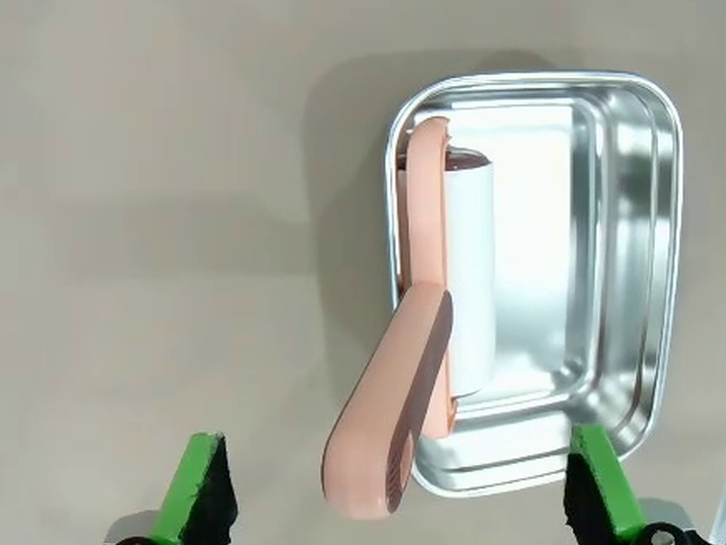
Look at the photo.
Question: Which object lies further away from the lens, the spot at (17,520) or the spot at (452,55)? Tell me briefly.
Answer: The spot at (17,520), I'd say.

Question: Checking: how far is the spot at (466,356) from my camera right now in inches? Tell me briefly.
Answer: It's roughly 9.6 inches from the lens.

Question: What's the camera depth reading for the spot at (625,260) in inches? Tell me briefly.
Answer: Estimated at 10.9 inches.

Question: Looking at this photo, what's the depth of the spot at (343,238) in inches? Tell me briefly.
Answer: About 10.9 inches from the camera.

Question: Tell me the distance between the camera and the spot at (515,188). [inches] Tell me briefly.
Answer: 10.9 inches, roughly.

